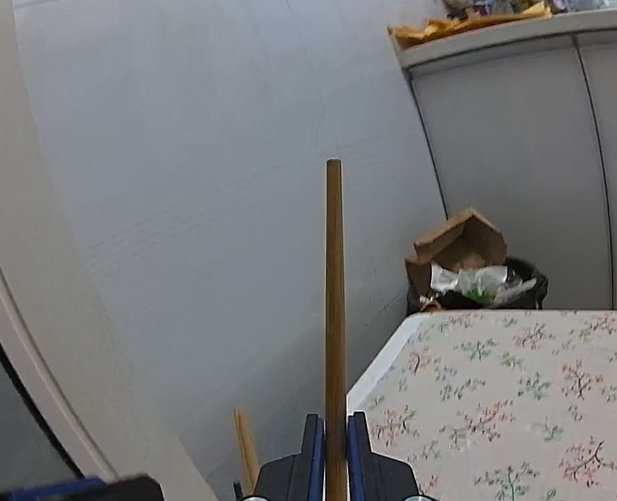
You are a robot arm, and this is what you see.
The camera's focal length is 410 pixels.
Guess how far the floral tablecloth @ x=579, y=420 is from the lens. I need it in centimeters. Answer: 31.0
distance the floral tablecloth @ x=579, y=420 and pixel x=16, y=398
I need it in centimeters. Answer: 47.3
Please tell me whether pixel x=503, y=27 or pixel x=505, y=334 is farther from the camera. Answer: pixel x=503, y=27
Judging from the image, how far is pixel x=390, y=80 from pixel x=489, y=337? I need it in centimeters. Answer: 60.8
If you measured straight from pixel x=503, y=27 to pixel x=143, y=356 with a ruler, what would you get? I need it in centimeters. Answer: 88.0
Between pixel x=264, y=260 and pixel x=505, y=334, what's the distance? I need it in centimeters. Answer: 33.6
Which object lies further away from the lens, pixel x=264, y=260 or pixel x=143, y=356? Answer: pixel x=264, y=260
